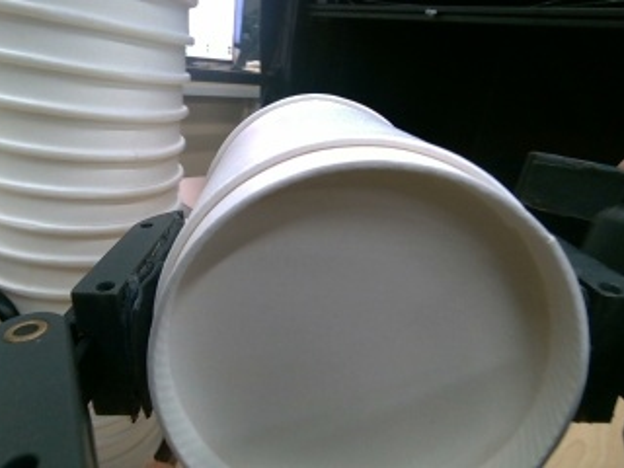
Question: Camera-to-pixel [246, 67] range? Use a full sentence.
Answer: The image puts pixel [246, 67] at a depth of 2.104 metres.

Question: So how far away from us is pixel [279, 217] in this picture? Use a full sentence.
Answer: The camera's distance to pixel [279, 217] comes out to 0.071 metres.

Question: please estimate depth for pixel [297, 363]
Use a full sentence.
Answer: The distance from the camera to pixel [297, 363] is 0.077 metres.

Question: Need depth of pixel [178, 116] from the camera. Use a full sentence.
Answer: As far as I can tell, pixel [178, 116] is 0.171 metres from the camera.

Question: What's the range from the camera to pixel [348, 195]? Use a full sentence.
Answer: The distance between the lens and pixel [348, 195] is 0.071 metres.

